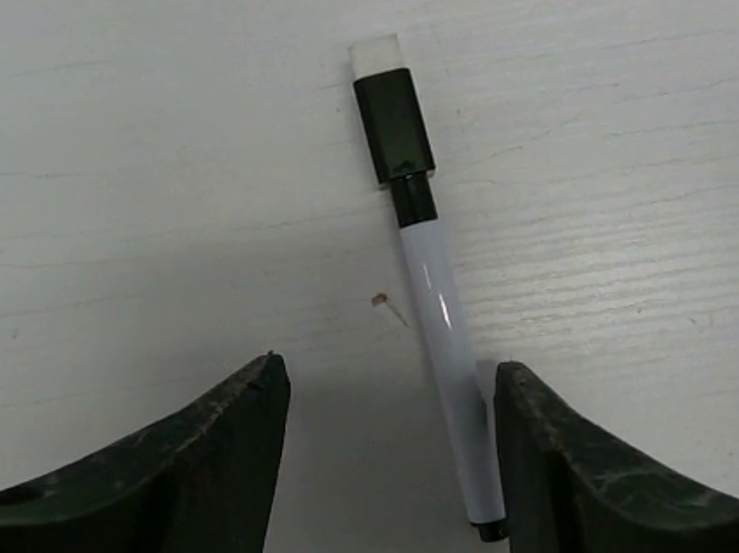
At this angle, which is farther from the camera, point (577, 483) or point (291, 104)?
point (291, 104)

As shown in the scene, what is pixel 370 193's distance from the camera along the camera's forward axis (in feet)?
0.521

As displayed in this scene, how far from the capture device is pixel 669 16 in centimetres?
15.6

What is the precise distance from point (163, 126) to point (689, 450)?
0.142 m

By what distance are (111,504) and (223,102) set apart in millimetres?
111

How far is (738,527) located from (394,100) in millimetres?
123

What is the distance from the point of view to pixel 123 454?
0.306 ft

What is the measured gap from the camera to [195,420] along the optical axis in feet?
0.347

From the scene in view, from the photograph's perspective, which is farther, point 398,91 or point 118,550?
point 398,91

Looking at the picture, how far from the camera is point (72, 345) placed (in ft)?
0.529

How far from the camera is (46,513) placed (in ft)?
0.226

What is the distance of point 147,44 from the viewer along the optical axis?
0.539 feet

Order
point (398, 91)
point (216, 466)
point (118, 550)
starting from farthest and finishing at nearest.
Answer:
1. point (398, 91)
2. point (216, 466)
3. point (118, 550)

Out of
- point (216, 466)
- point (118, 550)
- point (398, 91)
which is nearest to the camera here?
point (118, 550)

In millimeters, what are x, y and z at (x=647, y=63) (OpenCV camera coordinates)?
(64, -49, 156)

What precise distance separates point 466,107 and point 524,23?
0.94 inches

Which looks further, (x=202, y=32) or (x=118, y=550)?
(x=202, y=32)

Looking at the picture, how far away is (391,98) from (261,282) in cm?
5.0

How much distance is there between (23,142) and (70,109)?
13 millimetres

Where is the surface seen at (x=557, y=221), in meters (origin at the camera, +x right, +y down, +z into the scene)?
(0.043, -0.013, 0.156)

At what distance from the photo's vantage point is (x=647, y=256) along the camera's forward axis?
154 mm

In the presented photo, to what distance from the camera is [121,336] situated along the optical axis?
161 mm

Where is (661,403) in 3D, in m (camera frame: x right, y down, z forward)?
(0.066, 0.029, 0.151)
